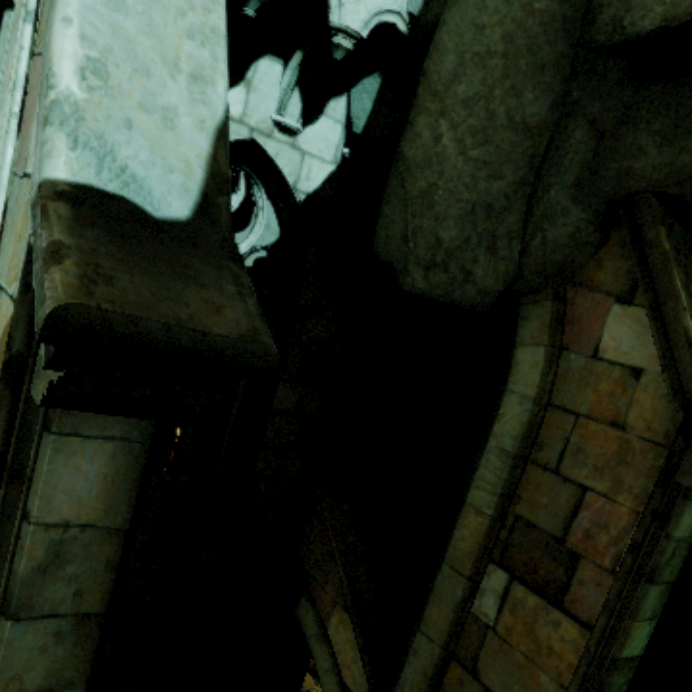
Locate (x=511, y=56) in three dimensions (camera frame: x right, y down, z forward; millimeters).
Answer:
(1777, -3144, 7299)

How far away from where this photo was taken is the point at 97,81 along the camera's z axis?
8.86ft

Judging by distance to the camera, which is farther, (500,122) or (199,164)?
(500,122)

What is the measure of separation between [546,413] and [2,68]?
701cm

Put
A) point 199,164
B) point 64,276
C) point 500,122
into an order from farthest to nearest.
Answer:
point 500,122
point 199,164
point 64,276

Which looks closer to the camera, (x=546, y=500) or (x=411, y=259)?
(x=546, y=500)

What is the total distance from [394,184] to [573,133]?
2045 millimetres

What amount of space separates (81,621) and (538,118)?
6.80 metres

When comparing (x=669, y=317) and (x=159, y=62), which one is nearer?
(x=159, y=62)

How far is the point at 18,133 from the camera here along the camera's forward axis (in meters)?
3.70

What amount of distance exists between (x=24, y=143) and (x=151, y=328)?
218 cm

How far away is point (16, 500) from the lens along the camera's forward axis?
2.56 meters

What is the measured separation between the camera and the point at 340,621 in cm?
915

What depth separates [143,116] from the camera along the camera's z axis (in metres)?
2.80

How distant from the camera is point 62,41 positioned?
105 inches

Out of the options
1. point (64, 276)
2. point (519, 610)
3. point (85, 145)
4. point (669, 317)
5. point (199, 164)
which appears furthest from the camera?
point (519, 610)

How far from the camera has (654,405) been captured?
20.9 ft

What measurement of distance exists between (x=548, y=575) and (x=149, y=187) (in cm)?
604

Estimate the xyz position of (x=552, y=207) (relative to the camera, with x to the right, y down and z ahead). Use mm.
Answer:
(2206, -1474, 7141)

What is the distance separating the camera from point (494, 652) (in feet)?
23.2

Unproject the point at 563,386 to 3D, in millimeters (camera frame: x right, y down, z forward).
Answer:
(2393, 489, 7156)

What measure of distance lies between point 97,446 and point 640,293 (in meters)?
5.89

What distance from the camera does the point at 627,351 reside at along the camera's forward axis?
264 inches
